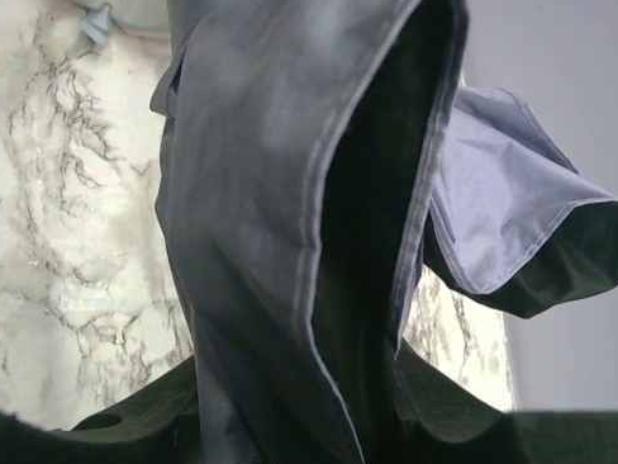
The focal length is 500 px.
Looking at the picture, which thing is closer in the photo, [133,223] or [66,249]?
[66,249]

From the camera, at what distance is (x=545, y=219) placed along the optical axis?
9.5 centimetres

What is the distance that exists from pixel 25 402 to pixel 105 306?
83 millimetres

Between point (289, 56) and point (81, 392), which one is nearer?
point (289, 56)

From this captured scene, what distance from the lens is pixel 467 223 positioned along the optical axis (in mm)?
93

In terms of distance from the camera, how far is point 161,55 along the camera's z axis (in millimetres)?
470

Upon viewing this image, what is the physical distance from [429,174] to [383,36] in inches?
0.85

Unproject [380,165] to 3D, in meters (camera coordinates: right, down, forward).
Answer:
(0.011, -0.010, 0.079)

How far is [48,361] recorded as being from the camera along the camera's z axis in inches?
13.96

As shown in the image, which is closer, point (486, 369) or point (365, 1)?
point (365, 1)

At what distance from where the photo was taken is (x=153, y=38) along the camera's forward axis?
1.544 feet

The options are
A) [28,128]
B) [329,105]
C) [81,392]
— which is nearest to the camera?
[329,105]

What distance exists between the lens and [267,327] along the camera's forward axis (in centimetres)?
7.3

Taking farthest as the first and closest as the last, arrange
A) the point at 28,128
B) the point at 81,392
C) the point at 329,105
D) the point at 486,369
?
the point at 486,369, the point at 28,128, the point at 81,392, the point at 329,105

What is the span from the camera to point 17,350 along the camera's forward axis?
1.137ft

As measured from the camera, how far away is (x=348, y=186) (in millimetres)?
81

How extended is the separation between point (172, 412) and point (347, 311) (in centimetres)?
3.3

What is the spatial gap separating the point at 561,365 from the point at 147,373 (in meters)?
0.48

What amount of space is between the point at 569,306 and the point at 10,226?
577mm

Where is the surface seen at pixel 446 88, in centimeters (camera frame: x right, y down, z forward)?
(2.0, -2.1, 7.4)

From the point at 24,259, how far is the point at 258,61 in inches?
13.93

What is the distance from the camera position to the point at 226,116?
2.93 inches

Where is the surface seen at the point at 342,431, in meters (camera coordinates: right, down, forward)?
(0.005, 0.031, 0.076)
